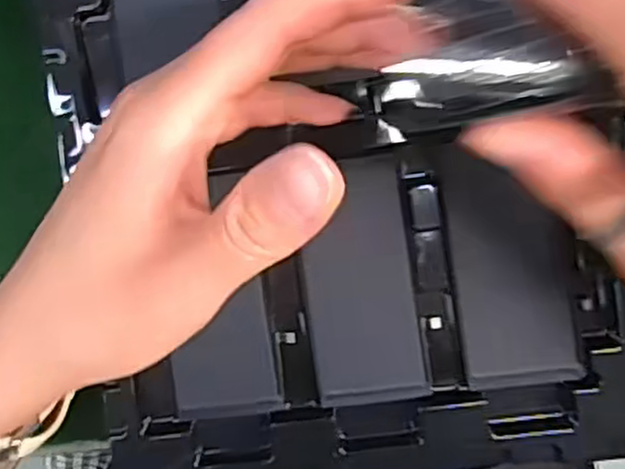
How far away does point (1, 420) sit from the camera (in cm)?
20.7

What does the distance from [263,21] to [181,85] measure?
0.091 ft

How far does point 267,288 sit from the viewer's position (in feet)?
0.952

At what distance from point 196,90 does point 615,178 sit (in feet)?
0.343

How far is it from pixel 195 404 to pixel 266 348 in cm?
3.8

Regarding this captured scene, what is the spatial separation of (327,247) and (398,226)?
2.9 cm

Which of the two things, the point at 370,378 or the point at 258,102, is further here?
the point at 370,378

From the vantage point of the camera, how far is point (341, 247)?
11.44 inches

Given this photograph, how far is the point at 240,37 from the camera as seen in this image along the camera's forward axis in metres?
0.178

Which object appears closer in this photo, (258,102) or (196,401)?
(258,102)

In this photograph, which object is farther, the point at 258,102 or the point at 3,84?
the point at 3,84

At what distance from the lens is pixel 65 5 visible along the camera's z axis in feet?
0.834

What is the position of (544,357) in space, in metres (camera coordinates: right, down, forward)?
(0.091, 0.048, 0.309)

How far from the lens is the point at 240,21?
179mm

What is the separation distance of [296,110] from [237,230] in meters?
0.090

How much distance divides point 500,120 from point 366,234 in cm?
11.0

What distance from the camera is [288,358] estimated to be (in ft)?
0.980

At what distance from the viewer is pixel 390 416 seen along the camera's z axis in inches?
12.02

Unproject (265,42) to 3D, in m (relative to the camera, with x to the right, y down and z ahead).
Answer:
(-0.012, -0.051, 0.181)

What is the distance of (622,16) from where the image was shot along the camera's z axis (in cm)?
16.1

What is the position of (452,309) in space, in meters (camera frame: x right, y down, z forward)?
(0.054, 0.029, 0.300)
